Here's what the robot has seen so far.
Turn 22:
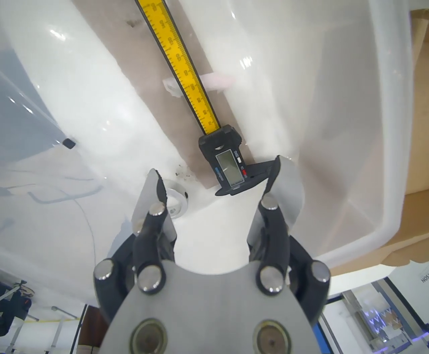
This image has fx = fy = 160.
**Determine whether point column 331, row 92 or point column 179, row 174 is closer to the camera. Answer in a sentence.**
Point column 331, row 92 is the nearer one.

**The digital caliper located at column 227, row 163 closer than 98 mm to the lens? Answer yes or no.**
no

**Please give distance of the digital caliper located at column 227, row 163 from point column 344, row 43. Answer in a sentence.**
It's about 117 mm.

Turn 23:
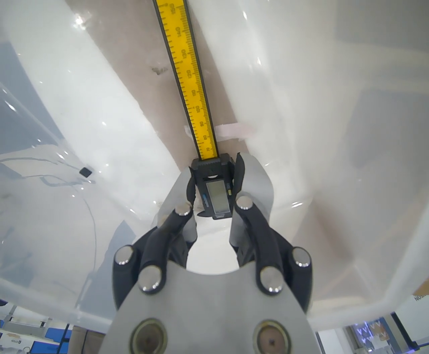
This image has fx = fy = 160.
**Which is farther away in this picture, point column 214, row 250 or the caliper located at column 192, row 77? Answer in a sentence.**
My answer is point column 214, row 250.

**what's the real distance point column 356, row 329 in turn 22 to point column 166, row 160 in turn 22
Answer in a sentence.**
My estimate is 4833 mm.

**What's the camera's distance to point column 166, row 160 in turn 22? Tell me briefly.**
Maybe 157 mm.

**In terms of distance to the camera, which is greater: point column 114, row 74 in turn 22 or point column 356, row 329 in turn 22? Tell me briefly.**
Point column 356, row 329 in turn 22.

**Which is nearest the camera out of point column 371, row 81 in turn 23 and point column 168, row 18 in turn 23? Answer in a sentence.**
Point column 168, row 18 in turn 23 is the nearer one.

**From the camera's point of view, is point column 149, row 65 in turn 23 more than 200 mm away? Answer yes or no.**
no

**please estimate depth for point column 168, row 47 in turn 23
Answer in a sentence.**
It's about 80 mm away.

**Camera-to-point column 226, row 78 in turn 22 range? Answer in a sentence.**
Its depth is about 122 mm.

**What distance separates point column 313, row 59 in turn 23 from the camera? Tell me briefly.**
Maybe 93 mm.

